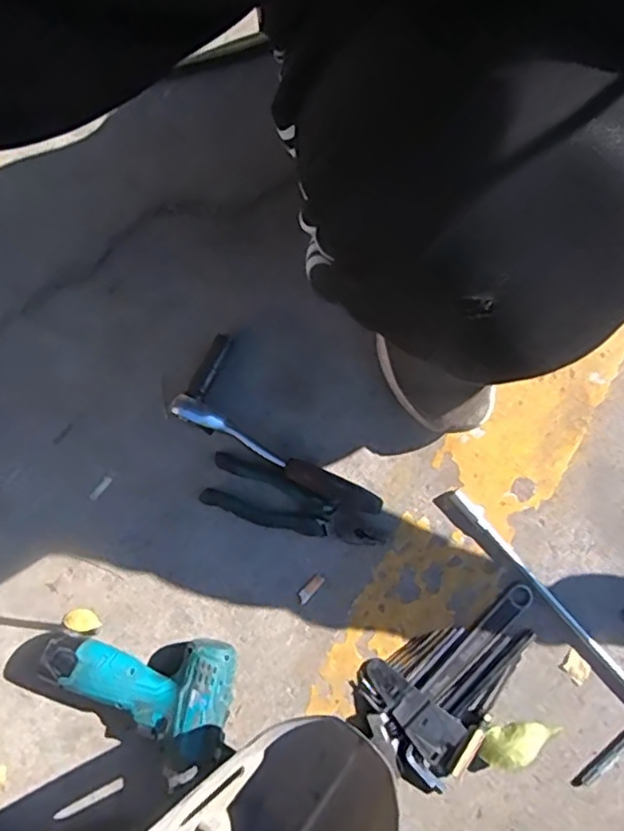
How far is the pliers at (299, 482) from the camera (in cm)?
62.5
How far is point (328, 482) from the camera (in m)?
0.611
